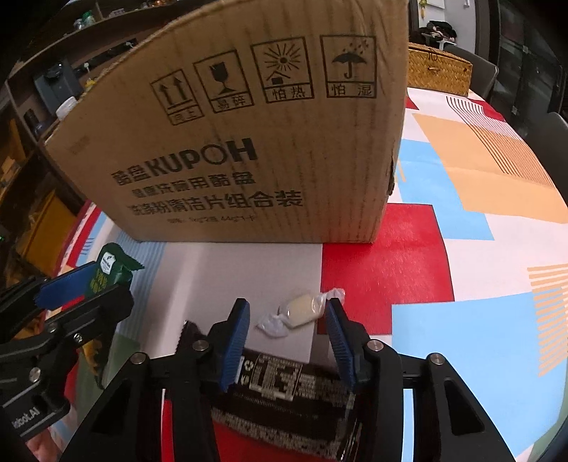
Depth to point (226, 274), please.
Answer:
approximately 6.3 inches
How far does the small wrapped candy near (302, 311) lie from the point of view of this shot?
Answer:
approximately 5.0 inches
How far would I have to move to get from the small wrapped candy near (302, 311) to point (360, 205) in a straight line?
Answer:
approximately 2.7 inches
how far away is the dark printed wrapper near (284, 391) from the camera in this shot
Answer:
approximately 3.9 inches
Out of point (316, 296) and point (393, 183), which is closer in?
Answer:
point (393, 183)
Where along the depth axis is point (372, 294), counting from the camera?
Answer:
approximately 5.2 inches
